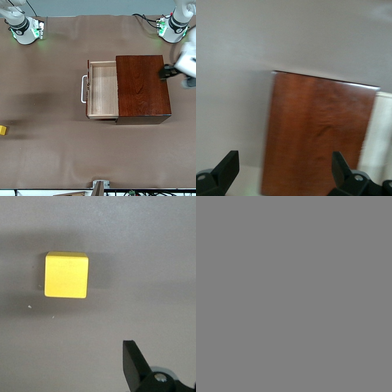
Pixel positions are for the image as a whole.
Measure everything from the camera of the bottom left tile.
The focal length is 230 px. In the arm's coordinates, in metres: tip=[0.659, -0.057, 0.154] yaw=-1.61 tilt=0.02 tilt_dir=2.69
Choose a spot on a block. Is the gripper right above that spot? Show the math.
Block: pixel (66, 275)
Going straight down, the gripper lands at: (61, 300)
Error right in the picture ~ 0.007 m
Error up in the picture ~ 0.031 m
Picture right, in the arm's axes = (cos(yaw), sin(yaw)) = (cos(-1.61), sin(-1.61)) = (-0.039, -0.999)
Picture up, in the arm's axes = (-sin(yaw), cos(yaw)) = (0.999, -0.039)
Move = error right * picture right + error up * picture up = 0.007 * (-0.039, -0.999) + 0.031 * (0.999, -0.039) = (0.031, -0.008) m
Target = tip + move = (0.659, -0.057) + (0.031, -0.008) = (0.690, -0.065) m
Distance to move = sqrt(0.031**2 + (-0.008)**2) = 0.032 m
Lined up (within 0.02 m)? 0.032 >= 0.02, so no
